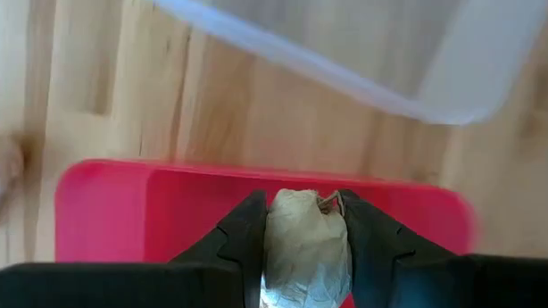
camera range to the spot at [428, 144]:
18cm
shallower of the white garlic bulb @ [303, 242] and the pink-red basket @ [167, 214]:
The white garlic bulb
straight-line distance the spot at [508, 184] to the white garlic bulb @ [303, 242]:
17cm
the spot at [93, 182] camera depth:
19cm
the pink-red basket @ [167, 214] to the spot at [93, 182] straight line:
5cm
measured depth of the spot at [414, 139]:
18cm
the spot at [15, 161] depth from viewpoint:
18cm
the spot at [431, 246] distance from viewpoint:
6cm
